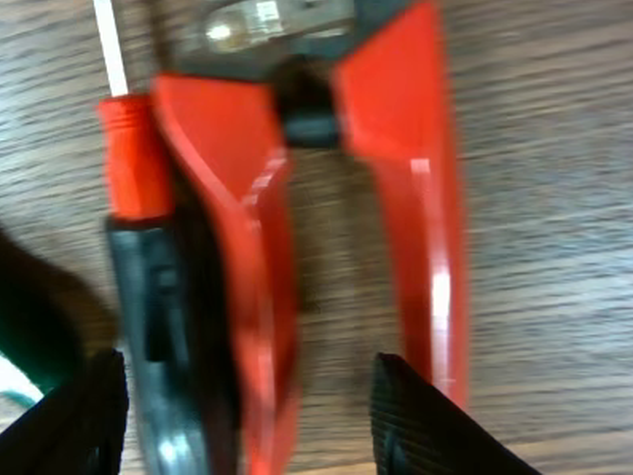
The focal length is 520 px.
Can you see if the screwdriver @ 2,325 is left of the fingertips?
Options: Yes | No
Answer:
Yes
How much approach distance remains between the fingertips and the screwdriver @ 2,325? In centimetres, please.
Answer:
1.5 cm
